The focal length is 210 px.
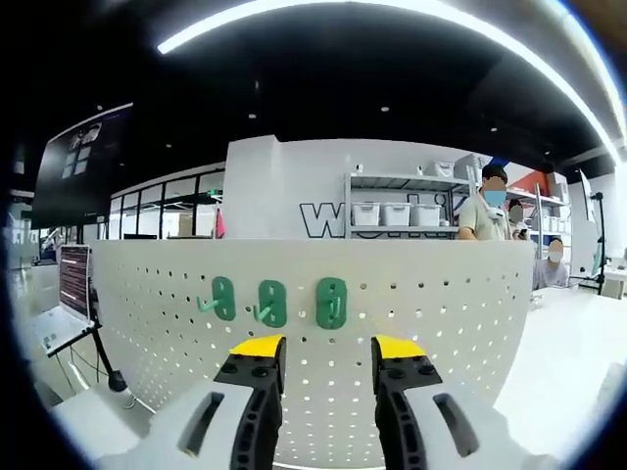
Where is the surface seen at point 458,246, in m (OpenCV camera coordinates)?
(0.121, 0.005, 0.160)

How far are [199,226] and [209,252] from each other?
3832 mm

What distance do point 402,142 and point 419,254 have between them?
3077 millimetres

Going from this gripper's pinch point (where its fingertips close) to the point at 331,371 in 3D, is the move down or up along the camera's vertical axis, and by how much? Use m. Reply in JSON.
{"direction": "down", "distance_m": 0.070}

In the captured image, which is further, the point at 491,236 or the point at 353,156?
the point at 353,156

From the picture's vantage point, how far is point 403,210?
2051 mm

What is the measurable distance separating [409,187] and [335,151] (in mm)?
1126

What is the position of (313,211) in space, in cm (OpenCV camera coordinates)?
(-15.8, -38.3, 269.1)

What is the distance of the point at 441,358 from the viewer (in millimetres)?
161

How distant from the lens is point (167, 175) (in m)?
3.469

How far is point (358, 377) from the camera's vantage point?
0.167 metres

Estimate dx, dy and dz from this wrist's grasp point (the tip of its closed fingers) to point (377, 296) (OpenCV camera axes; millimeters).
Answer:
(33, -8, 38)

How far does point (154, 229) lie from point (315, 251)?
5075mm

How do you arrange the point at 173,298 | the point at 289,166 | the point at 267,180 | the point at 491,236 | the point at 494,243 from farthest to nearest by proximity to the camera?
the point at 289,166 > the point at 267,180 > the point at 491,236 > the point at 173,298 > the point at 494,243

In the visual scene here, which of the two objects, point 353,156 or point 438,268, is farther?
point 353,156

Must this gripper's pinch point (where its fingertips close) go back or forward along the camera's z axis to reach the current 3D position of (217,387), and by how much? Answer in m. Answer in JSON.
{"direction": "back", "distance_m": 0.079}

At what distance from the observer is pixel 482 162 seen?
2.121 m

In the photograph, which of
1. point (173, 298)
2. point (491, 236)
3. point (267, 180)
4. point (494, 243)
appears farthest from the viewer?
point (267, 180)

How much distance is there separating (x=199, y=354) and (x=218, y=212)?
255.3 centimetres

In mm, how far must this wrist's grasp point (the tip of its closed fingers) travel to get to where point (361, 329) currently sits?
50

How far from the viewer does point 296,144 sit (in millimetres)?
2736

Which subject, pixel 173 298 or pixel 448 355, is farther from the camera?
pixel 173 298

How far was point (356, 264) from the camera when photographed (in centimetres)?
16.7

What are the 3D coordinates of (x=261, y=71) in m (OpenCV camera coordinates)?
(-0.703, -1.851, 1.635)

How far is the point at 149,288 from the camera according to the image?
0.611ft

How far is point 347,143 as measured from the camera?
269.3 centimetres

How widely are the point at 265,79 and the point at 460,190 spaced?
2901 millimetres
